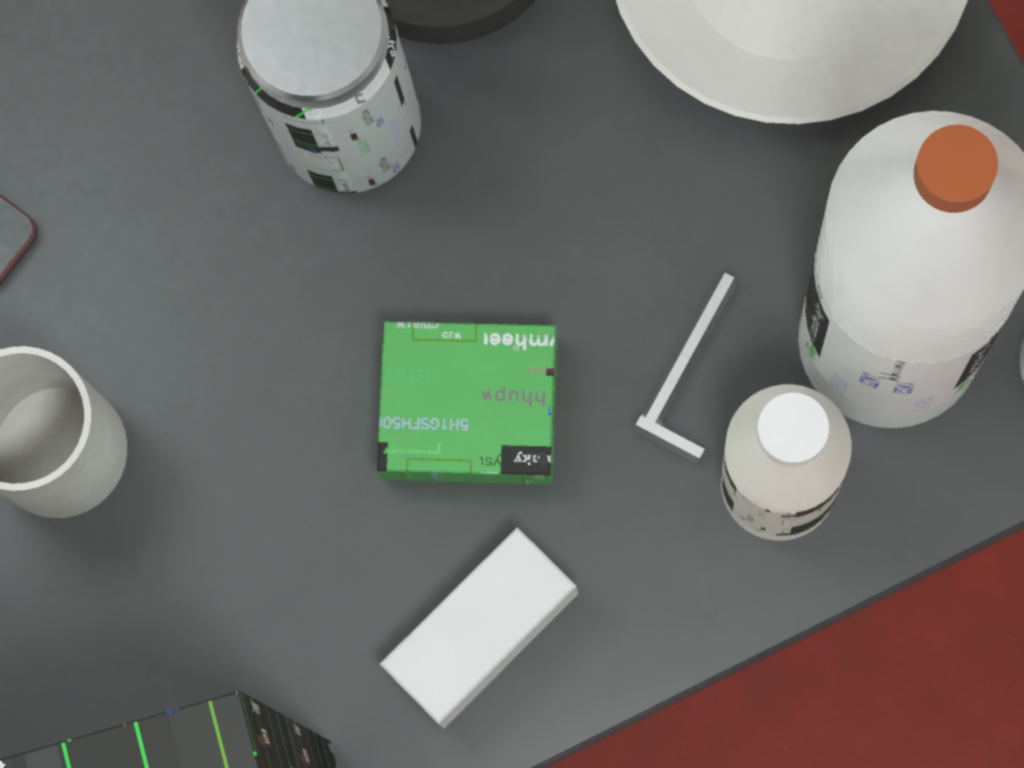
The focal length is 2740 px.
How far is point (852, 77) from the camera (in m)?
1.337
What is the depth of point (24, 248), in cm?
135.0
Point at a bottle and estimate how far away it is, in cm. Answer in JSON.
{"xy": [914, 267], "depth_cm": 106.7}
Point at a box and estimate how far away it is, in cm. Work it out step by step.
Position in the image: (467, 402)
Edges: (380, 400), (554, 405)
Span in the image = sqrt((554 - 380)^2 + (405 - 400)^2) = 174 px
Actual span ≈ 8.3 cm
Distance from the camera = focal length * actual span / span in the image = 2740 * 8.3 / 174 = 130.7 cm
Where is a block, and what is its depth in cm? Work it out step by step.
Position in the image: (480, 627)
Edges: (412, 695), (548, 559)
Span in the image = sqrt((548 - 412)^2 + (695 - 559)^2) = 192 px
Actual span ≈ 8.9 cm
Distance from the camera = focal length * actual span / span in the image = 2740 * 8.9 / 192 = 127.0 cm
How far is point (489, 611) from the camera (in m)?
1.275
